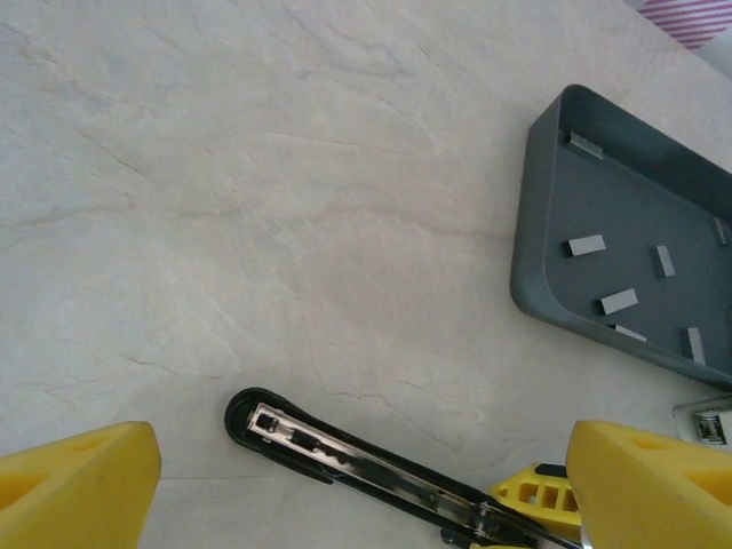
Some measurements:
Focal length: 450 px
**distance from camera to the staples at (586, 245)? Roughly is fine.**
13 in

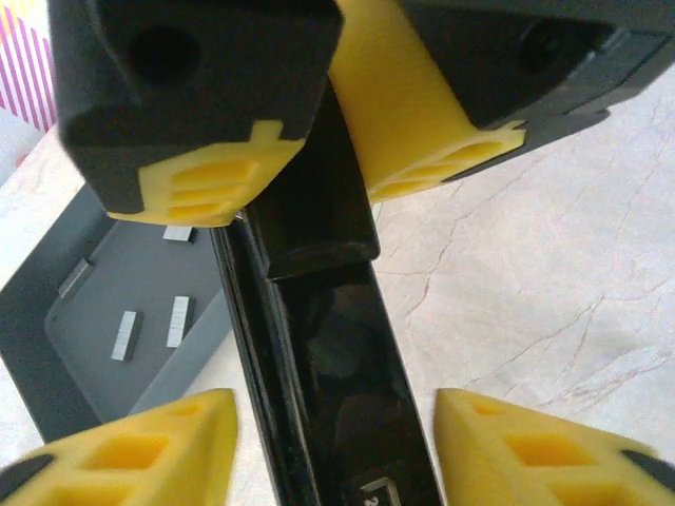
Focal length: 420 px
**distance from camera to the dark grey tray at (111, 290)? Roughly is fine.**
13 in

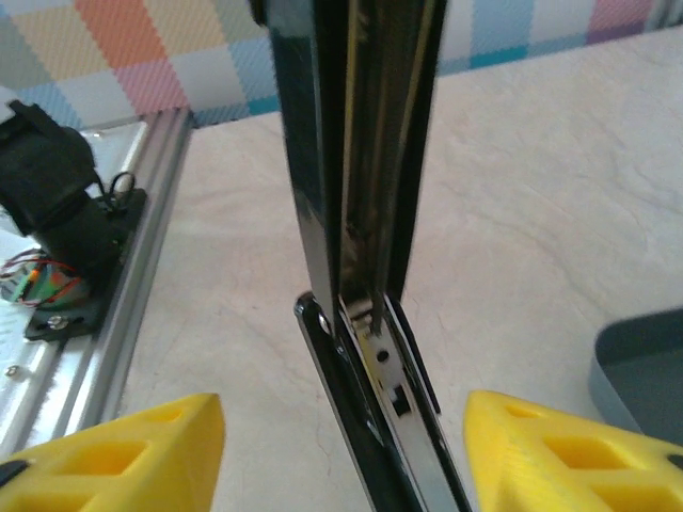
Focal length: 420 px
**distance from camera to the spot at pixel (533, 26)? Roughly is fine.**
24 in

